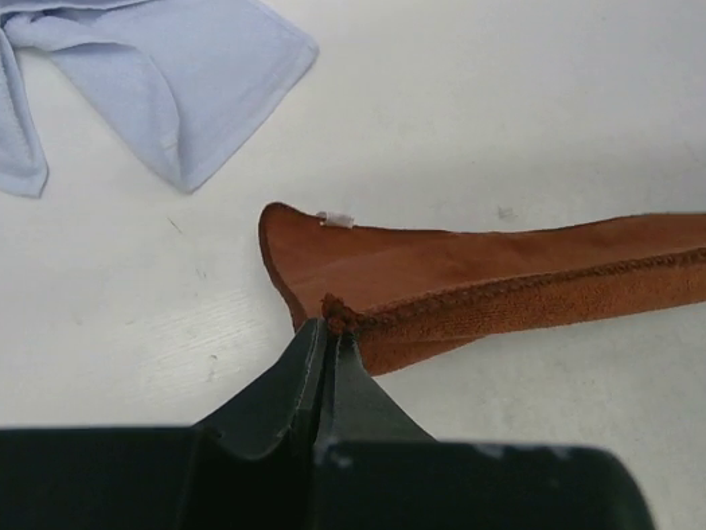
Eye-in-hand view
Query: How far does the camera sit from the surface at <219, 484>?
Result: 4 centimetres.
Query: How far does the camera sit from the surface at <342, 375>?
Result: 10 centimetres.
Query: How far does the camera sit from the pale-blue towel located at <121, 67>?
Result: 42 centimetres.
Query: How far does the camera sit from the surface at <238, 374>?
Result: 43 centimetres.
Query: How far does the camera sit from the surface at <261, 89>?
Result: 46 centimetres.
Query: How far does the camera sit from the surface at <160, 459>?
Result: 3 centimetres.
